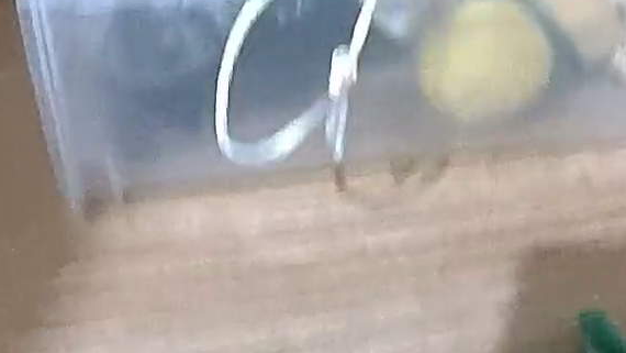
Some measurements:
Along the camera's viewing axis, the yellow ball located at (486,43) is 19.6 cm out.
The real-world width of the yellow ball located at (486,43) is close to 4.3 cm.
